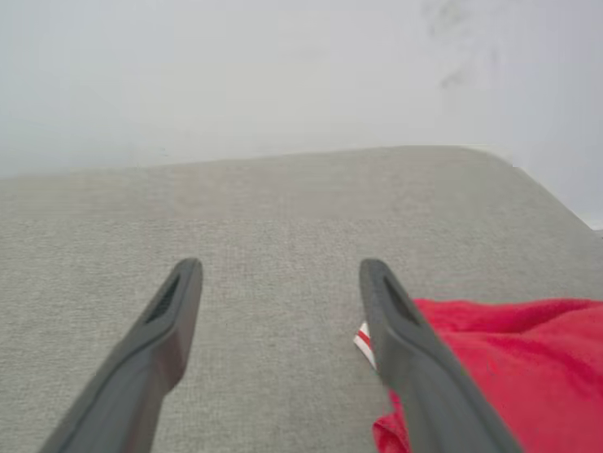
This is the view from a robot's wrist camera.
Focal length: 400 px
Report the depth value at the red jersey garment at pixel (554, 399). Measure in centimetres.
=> 16.8
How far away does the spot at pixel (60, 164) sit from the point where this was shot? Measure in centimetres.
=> 57.6
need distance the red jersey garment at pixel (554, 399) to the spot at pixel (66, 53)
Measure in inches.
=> 23.7
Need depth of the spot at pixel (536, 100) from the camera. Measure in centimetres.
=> 62.3
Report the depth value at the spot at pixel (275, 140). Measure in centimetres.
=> 60.3
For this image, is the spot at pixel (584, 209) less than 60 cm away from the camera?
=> no
